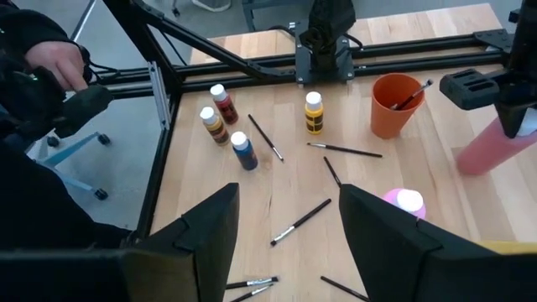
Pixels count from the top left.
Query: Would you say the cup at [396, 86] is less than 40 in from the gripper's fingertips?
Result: Yes.
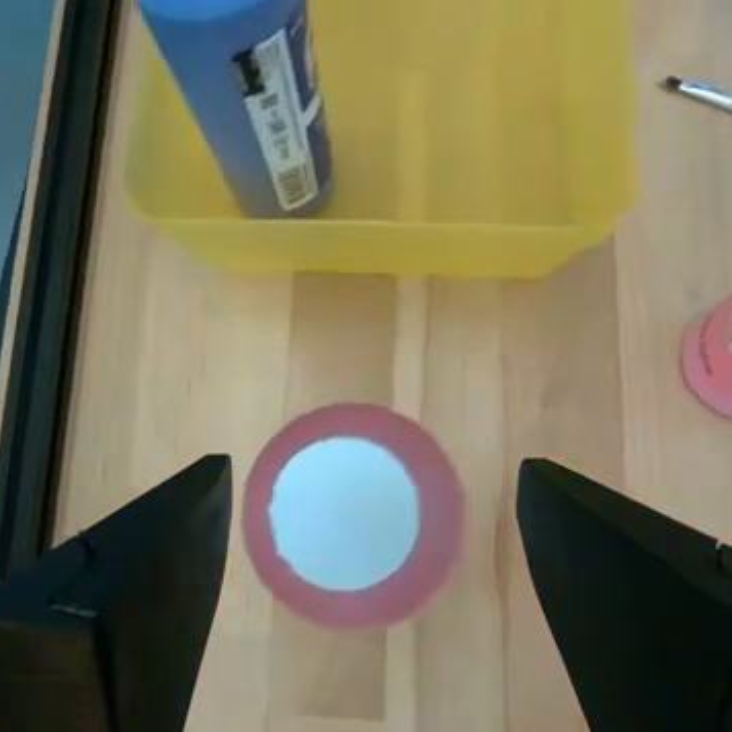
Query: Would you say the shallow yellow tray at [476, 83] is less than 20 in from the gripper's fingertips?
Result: Yes.
